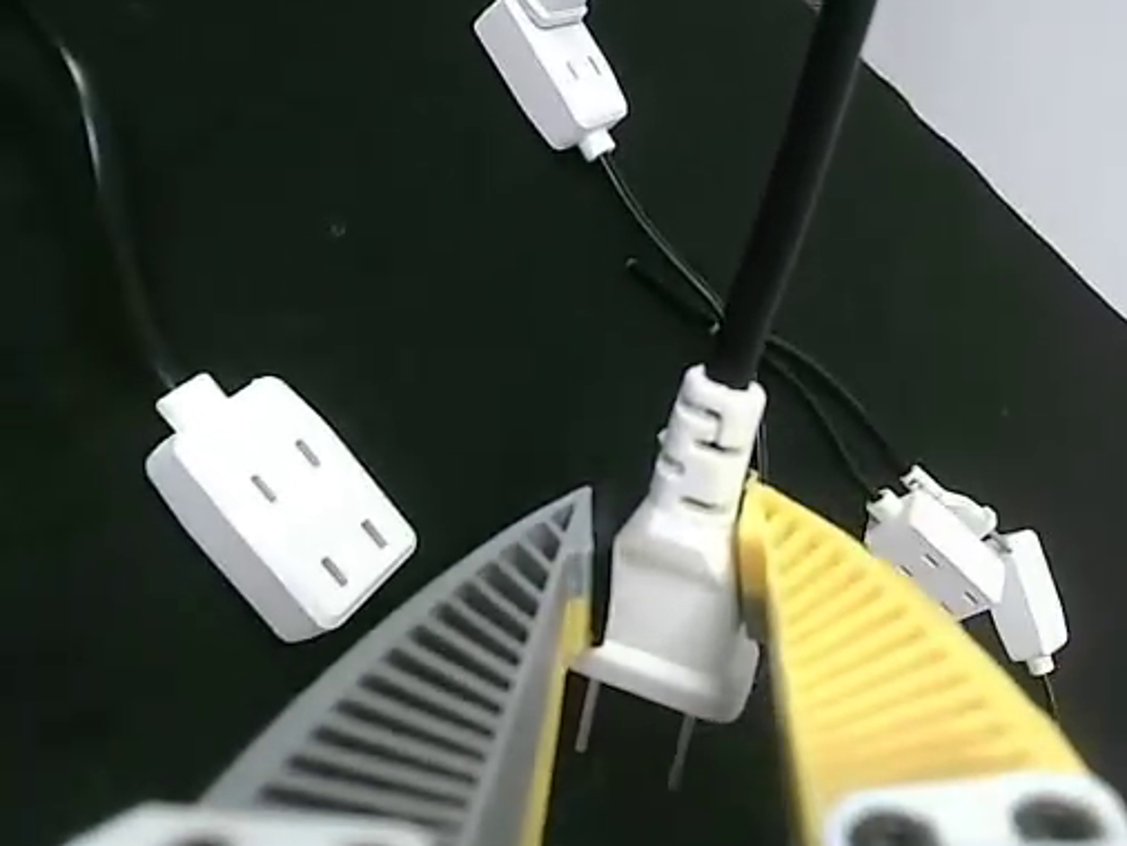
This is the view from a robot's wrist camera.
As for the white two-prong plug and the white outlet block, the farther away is the white outlet block.
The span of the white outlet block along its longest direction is 0.06 m.
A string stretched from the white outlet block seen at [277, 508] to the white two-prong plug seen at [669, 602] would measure 0.12 m.
